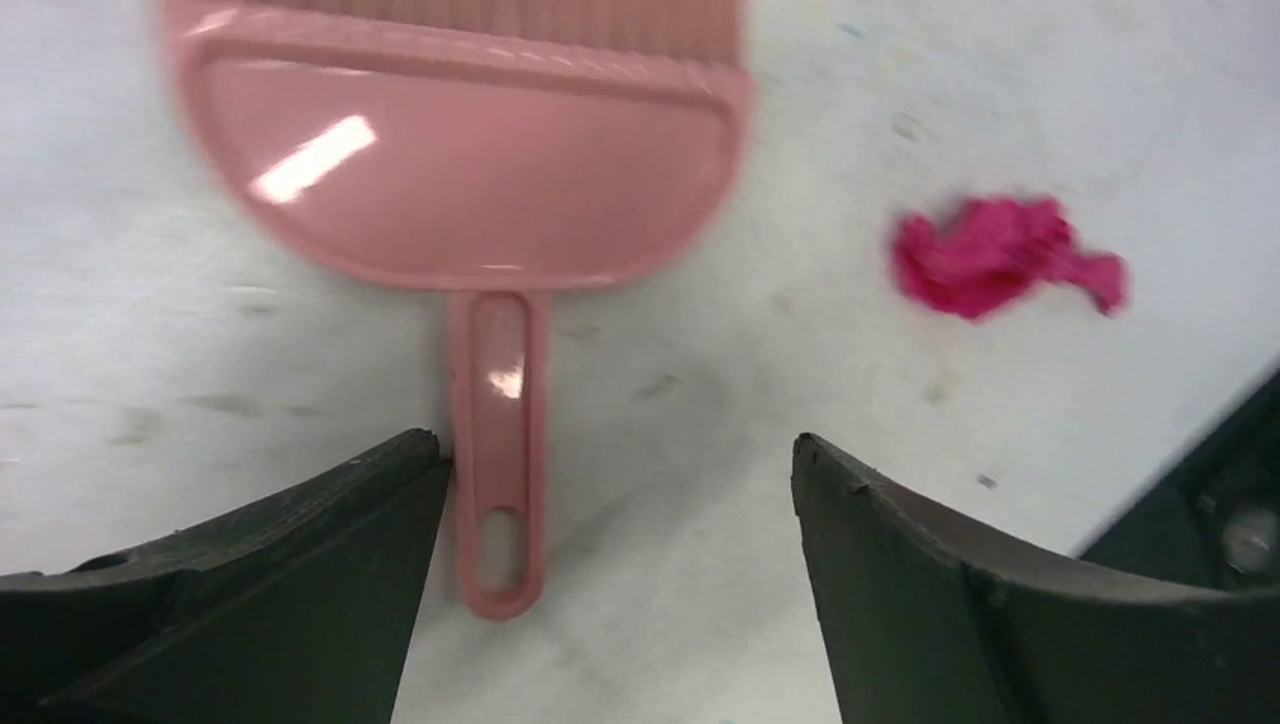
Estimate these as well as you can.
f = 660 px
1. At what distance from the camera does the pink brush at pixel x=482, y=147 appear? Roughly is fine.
14 centimetres
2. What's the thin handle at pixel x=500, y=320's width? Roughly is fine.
2 centimetres
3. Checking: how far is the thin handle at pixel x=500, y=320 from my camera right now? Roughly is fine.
15 centimetres
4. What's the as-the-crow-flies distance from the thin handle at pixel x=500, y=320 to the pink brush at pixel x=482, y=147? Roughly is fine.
4 centimetres
